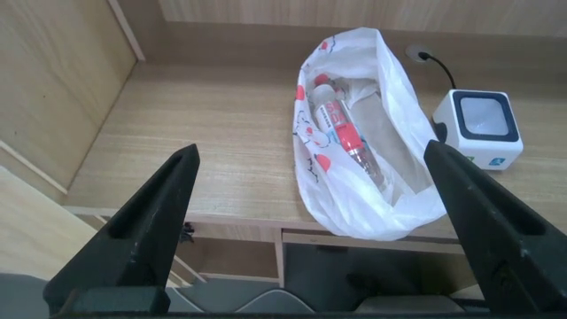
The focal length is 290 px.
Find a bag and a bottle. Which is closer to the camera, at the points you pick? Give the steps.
Bag: at (365, 213), depth ~ 32.8 cm
Bottle: at (335, 125), depth ~ 42.3 cm
Depths: 32.8 < 42.3
Answer: bag
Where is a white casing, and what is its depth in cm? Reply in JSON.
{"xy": [481, 150], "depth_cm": 40.8}
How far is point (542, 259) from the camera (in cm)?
7.1
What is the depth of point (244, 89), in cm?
53.2
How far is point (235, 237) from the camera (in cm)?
50.9
